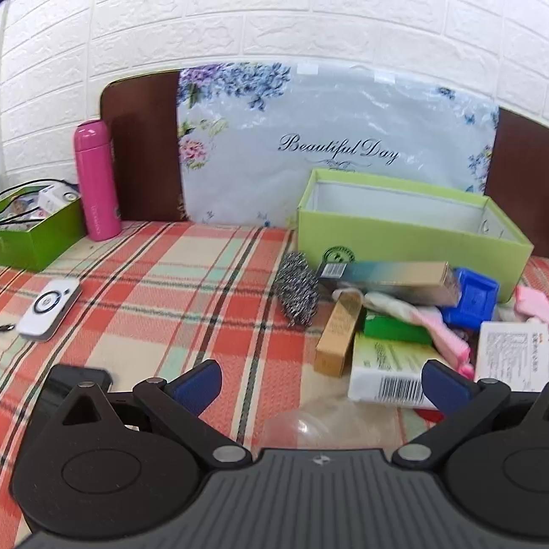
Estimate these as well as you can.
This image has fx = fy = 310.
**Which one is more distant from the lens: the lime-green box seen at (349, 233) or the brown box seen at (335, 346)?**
the lime-green box

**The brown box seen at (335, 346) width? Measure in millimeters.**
around 25 millimeters

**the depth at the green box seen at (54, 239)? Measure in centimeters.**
around 35 centimeters

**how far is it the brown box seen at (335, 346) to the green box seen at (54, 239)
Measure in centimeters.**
around 45 centimeters

